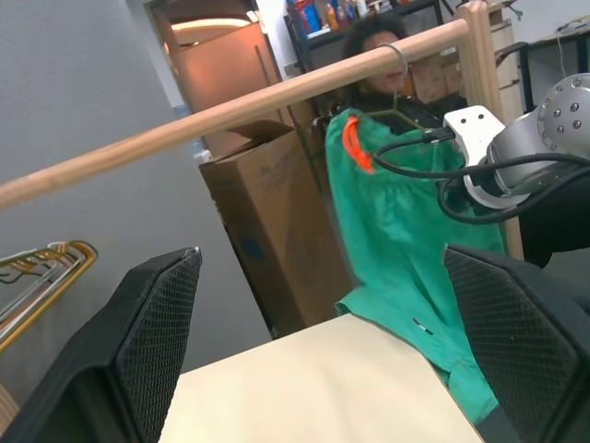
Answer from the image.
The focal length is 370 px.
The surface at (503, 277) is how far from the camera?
7.5 centimetres
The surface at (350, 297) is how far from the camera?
50.5 centimetres
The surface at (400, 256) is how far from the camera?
48.1 centimetres
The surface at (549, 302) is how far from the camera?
6.6 centimetres
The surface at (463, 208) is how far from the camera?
35.2 centimetres
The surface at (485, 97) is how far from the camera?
41.2 centimetres
